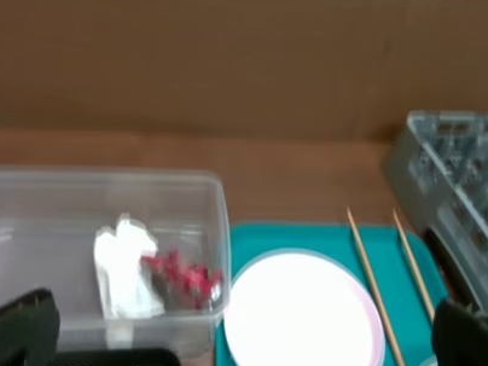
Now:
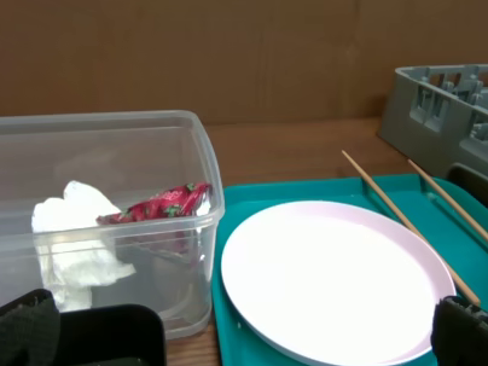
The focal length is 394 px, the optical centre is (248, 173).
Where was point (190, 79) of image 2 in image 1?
[222, 98]
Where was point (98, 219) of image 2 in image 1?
[140, 257]
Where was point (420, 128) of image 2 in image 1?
[413, 182]
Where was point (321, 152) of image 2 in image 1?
[325, 184]
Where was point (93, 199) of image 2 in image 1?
[137, 237]
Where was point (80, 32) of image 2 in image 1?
[130, 55]
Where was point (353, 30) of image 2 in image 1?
[378, 72]
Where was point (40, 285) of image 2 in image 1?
[107, 334]
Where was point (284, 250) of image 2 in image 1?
[272, 294]
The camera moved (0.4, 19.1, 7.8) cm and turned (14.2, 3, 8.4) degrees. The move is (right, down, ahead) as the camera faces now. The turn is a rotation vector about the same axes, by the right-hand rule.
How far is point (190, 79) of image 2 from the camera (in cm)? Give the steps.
Match in image 1: (222, 98)
Lens distortion: small
Without the rotation = (222, 98) rotated by (-14.2, -3, -8.4) degrees = (198, 202)
Shift in y = 202 - 79 = 123 px
Pixels from centre = 202 - 173 = 29 px
Depth = (focal length * move down - pixels from centre * move ahead) / shift = (394 * 19.1 - 29 * 7.8) / 123 = (7525.4 - 226.2) / 123 = 7299.2 / 123 = 59.3 cm
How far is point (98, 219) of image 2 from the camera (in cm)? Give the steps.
Match in image 1: (140, 257)
Lens distortion: small
Without the rotation = (140, 257) rotated by (-14.2, -3, -8.4) degrees = (129, 388)
Shift in y = 388 - 219 = 169 px
Pixels from centre = 388 - 173 = 215 px
Depth = (focal length * move down - pixels from centre * move ahead) / shift = (394 * 19.1 - 215 * 7.8) / 169 = (7525.4 - 1677) / 169 = 5848.4 / 169 = 34.6 cm
